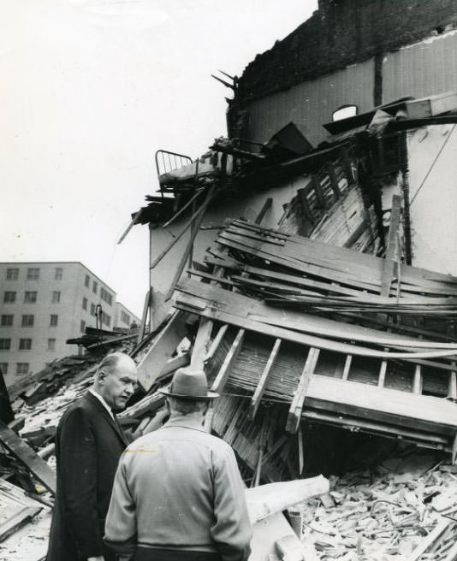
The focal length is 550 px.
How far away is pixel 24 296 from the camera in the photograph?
188 feet

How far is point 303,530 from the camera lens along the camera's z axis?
5297 mm

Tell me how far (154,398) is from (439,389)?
155 inches

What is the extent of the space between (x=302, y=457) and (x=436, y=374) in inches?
73.0

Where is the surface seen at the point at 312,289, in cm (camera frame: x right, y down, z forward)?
(111, 12, 721)

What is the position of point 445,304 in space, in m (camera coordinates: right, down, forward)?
(2.67, 0.30, 6.75)

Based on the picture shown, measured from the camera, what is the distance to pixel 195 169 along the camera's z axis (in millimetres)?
12500

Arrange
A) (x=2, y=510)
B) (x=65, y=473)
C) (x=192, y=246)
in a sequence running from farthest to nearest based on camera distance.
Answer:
(x=192, y=246) → (x=2, y=510) → (x=65, y=473)

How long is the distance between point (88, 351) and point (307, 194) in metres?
11.0

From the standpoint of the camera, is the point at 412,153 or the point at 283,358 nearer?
the point at 283,358

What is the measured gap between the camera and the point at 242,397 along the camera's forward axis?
685cm

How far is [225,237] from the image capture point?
7773 mm

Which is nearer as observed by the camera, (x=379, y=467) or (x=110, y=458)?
(x=110, y=458)

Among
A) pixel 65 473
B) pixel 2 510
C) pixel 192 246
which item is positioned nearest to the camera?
pixel 65 473

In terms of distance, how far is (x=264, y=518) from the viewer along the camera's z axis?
423cm

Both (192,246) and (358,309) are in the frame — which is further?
(192,246)

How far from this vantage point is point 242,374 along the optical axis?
21.4 ft

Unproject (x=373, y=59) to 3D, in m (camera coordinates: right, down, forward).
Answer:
(3.61, -5.51, 13.65)

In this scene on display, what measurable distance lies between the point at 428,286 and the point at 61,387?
1115cm

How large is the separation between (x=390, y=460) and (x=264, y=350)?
193 centimetres

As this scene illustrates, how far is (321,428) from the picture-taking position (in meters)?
7.03

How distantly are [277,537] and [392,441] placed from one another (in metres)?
2.63

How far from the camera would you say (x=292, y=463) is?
6840 millimetres
